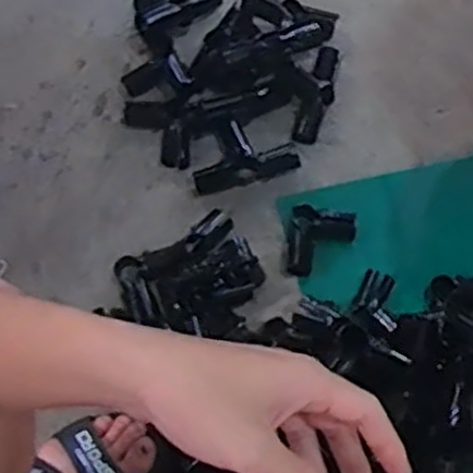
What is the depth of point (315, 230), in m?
0.92
